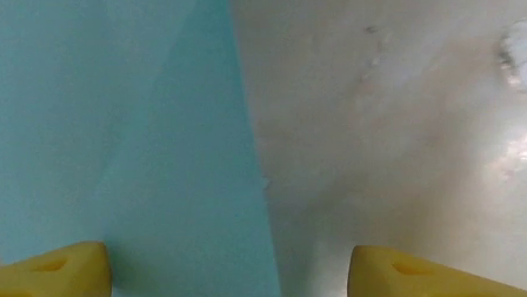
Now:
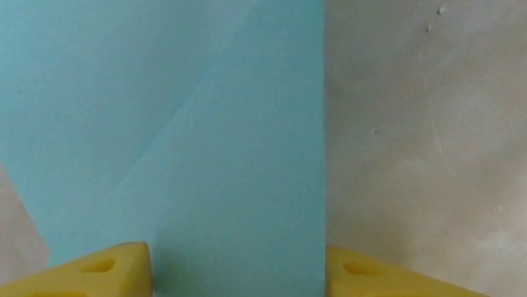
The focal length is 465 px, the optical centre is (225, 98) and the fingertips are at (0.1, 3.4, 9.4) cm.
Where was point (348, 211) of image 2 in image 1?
[299, 243]
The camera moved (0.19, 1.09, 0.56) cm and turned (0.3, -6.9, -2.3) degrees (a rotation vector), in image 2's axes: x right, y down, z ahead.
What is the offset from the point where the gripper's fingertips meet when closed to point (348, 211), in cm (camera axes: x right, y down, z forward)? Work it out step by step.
In image 1: (299, 243)
Lens distortion: small
Without the rotation = (299, 243) rotated by (-0.3, 6.9, 2.3) degrees = (352, 254)
Shift in y = 254 - 211 = 43 px
Pixels from centre = 254 - 98 = 156 px
Depth = (focal length × move down - pixels from centre × move ahead) / shift = (465 × 1.09 - 156 × 0.56) / 43 = (506.85 - 87.36) / 43 = 419.49 / 43 = 9.8 cm
Right of the camera = (x - centre x) × depth / focal length = (348 - 225) × 9.8 / 465 = 2.6 cm
Down from the camera = (y - centre y) × depth / focal length = (211 - 98) × 9.8 / 465 = 2.4 cm
From the fingertips = (right, down, depth) - fingertips = (2.6, 2.4, 9.8) - (0.1, 3.4, 9.4) = (2.5, -1.0, 0.4) cm
Would closing now pinch that exact spot? maybe
